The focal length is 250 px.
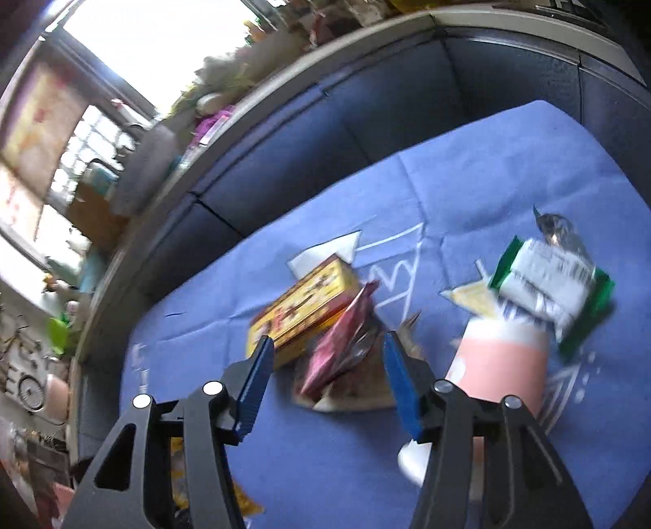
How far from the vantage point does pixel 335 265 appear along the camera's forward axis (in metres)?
0.200

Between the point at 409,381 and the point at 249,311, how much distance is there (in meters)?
0.255

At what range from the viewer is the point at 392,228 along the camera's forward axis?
225 millimetres

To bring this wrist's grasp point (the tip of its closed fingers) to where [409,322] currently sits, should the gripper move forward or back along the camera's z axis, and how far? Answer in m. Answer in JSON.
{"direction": "forward", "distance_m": 0.034}

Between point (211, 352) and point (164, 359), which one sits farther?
point (164, 359)

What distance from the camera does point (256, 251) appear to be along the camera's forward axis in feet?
1.138

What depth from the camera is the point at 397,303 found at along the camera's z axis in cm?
19.5

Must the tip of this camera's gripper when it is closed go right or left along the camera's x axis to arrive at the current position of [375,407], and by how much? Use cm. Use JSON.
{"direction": "right", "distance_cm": 3.5}

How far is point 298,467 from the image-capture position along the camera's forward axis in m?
0.181

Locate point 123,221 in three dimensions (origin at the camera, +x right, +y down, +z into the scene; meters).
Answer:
(-0.904, -0.256, 0.819)

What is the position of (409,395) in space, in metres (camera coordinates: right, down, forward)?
(0.028, 0.040, 0.076)

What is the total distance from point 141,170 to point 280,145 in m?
0.399

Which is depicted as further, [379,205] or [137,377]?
[137,377]

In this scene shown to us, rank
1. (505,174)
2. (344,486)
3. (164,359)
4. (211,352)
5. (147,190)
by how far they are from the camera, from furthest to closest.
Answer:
(147,190)
(164,359)
(211,352)
(505,174)
(344,486)

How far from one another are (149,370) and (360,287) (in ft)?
1.585

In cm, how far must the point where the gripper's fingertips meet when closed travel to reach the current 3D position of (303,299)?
8.0

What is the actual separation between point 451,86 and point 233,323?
0.771 m

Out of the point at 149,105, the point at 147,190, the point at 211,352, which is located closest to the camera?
the point at 211,352

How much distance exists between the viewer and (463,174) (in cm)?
20.8

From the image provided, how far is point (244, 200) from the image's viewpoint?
0.575 meters

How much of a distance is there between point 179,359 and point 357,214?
1.166 ft

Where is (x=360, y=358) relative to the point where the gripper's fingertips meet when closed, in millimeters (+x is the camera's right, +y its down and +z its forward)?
(20, 15, 28)

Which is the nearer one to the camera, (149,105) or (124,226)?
(149,105)

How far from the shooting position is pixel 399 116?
0.526m

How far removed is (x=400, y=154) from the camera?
0.269 metres

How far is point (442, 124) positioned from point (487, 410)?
0.744 meters

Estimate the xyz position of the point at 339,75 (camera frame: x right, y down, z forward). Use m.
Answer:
(0.027, -0.450, 0.421)
